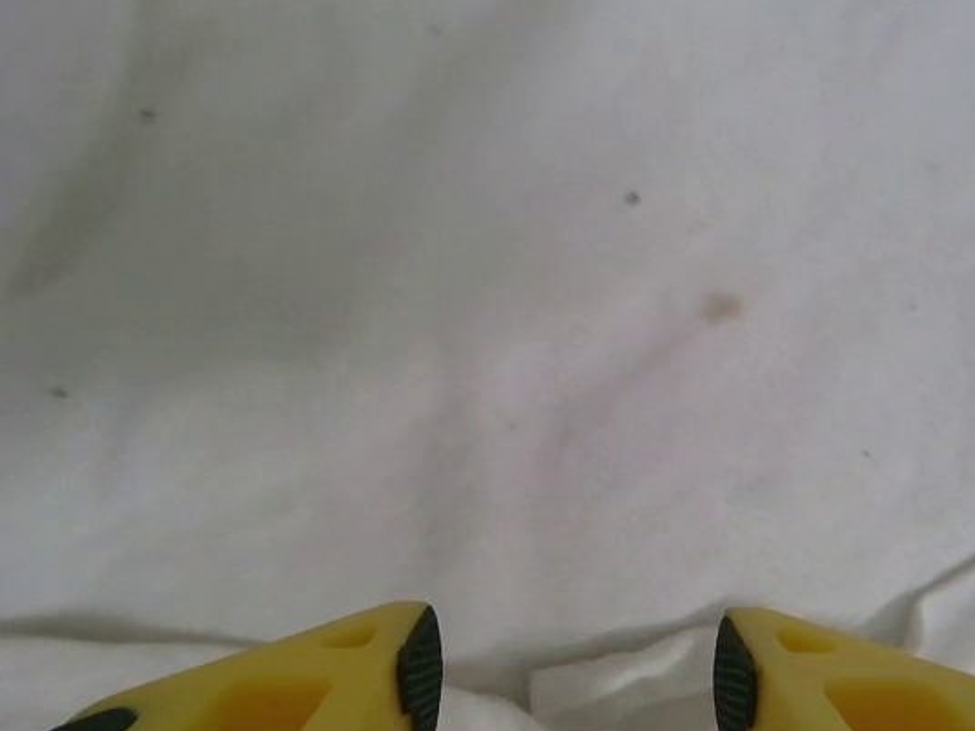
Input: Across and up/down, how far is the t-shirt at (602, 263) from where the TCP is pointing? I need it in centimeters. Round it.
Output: right by 0, up by 3
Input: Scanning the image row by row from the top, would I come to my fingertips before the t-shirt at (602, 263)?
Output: no
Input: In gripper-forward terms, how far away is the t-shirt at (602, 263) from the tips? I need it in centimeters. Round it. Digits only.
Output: 6
